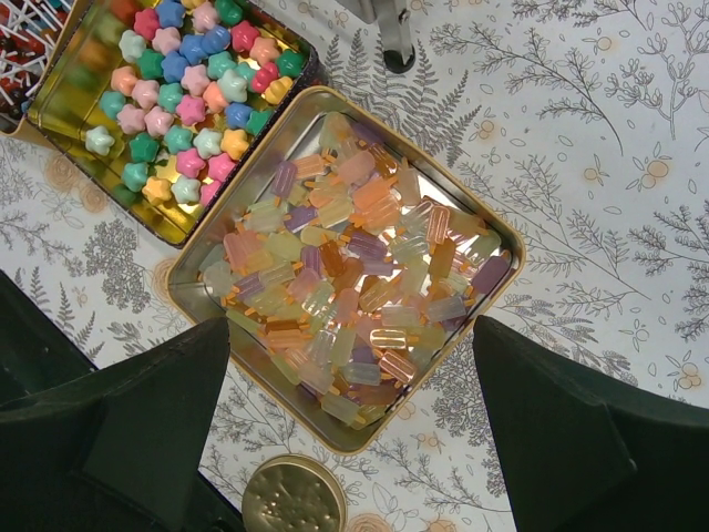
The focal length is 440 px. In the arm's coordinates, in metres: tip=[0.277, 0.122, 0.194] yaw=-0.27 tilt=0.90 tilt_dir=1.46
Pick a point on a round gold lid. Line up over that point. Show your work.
Round gold lid: at (291, 493)
Going straight down, the gripper lands at: (399, 301)
Error right in the picture ≈ -0.084 m
Error up in the picture ≈ -0.151 m
Picture right, in the arm's axes = (cos(yaw), sin(yaw)) = (cos(-0.27), sin(-0.27)) = (0.964, -0.267)
Picture up, in the arm's axes = (-sin(yaw), cos(yaw)) = (0.267, 0.964)
Move = error right × picture right + error up × picture up = -0.084 × (0.964, -0.267) + (-0.151) × (0.267, 0.964) = (-0.121, -0.123) m
New position = tip + move = (0.277, 0.122) + (-0.121, -0.123) = (0.156, -0.001) m
Length of the move = √((-0.121)² + (-0.123)²) = 0.173 m
Lined up before the move (within 0.02 m)? 0.173 ≥ 0.02, so no
